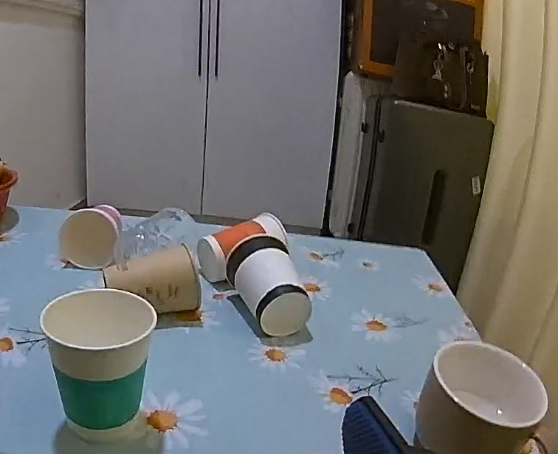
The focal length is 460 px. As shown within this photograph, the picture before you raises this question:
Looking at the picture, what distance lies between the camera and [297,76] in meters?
1.71

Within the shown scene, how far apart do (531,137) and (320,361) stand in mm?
1025

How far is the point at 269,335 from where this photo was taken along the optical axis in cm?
44.1

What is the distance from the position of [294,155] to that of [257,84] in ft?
1.04

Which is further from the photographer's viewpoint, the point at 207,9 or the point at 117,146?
the point at 117,146

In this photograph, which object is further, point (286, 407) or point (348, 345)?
point (348, 345)

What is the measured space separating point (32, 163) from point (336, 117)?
1.16 meters

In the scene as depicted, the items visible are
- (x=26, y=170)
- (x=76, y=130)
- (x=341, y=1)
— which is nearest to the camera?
(x=26, y=170)

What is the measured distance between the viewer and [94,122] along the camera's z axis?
1745 mm

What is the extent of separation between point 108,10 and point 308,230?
122.5 cm

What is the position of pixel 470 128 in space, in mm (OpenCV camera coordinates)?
(585, -298, 1254)

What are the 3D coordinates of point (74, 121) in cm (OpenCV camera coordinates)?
(-81.5, -45.5, 170.2)

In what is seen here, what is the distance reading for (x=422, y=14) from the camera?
1.36 metres

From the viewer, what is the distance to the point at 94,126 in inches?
68.89

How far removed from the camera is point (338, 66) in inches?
66.93

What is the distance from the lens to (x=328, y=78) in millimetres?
1714

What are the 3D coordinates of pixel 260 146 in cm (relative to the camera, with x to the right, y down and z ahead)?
(-6.7, -31.9, 180.1)

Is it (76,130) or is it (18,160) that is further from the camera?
(76,130)

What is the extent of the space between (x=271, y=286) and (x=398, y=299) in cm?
20.8

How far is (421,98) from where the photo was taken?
1.29 metres

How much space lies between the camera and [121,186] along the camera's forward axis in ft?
6.05

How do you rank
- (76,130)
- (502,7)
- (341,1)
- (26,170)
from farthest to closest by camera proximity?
(76,130), (341,1), (26,170), (502,7)

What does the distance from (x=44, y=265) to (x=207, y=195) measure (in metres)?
1.37
